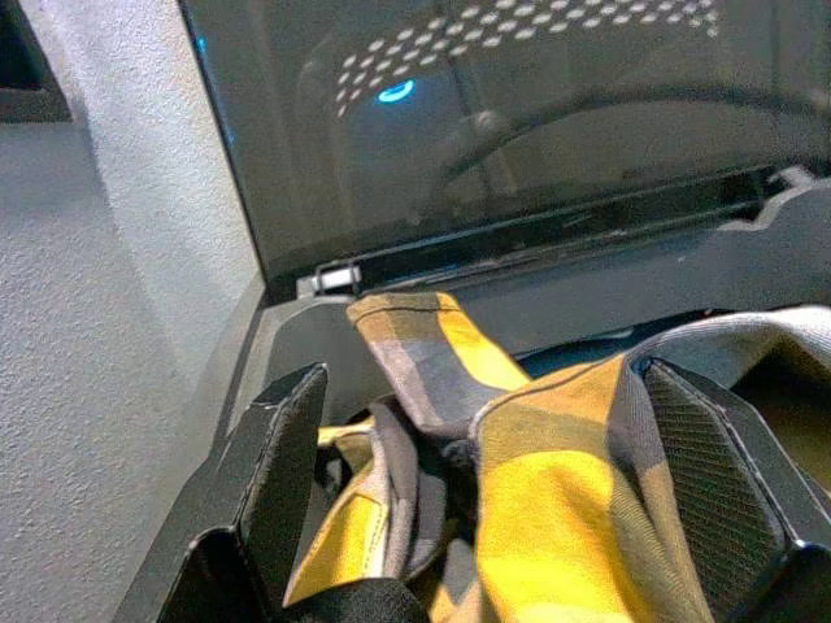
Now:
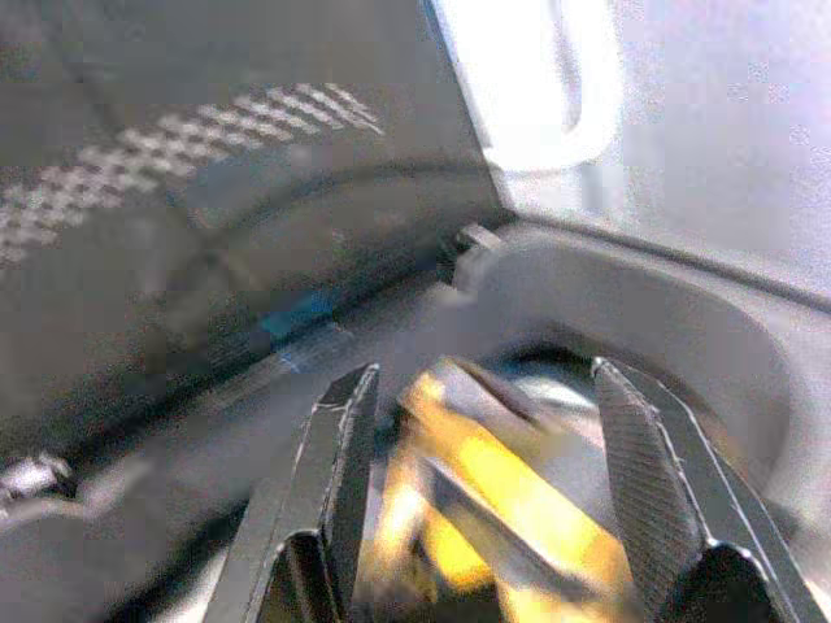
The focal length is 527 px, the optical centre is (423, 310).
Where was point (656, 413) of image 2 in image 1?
on the gripper
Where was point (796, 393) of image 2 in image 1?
out of view
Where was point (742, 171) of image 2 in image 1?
out of view
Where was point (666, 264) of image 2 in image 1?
out of view
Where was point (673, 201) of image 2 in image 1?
out of view
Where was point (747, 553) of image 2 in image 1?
on the gripper
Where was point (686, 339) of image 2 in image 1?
out of view
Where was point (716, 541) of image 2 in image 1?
on the gripper
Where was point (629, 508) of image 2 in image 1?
on the gripper
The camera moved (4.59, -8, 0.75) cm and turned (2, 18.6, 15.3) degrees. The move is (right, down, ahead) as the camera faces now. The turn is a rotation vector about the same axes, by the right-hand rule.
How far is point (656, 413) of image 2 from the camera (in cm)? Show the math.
Match in image 1: it moves with the camera, so can't triangulate
Depth ≈ 8.3 cm
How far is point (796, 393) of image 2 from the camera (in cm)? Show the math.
Match in image 1: out of view, so can't triangulate
Depth ≈ 24.6 cm
